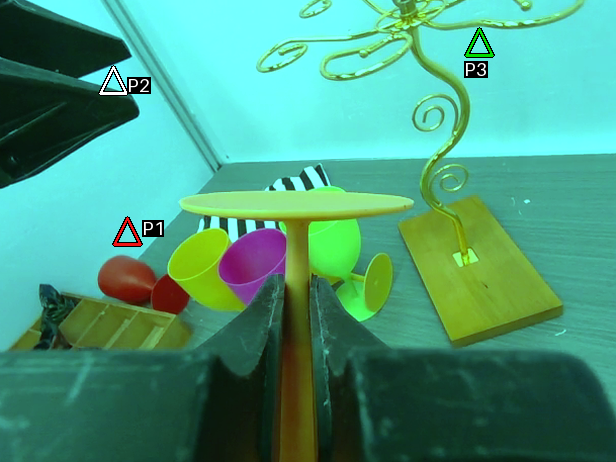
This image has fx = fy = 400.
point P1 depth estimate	881 mm.
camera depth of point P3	566 mm.
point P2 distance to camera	833 mm.
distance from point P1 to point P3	768 mm.
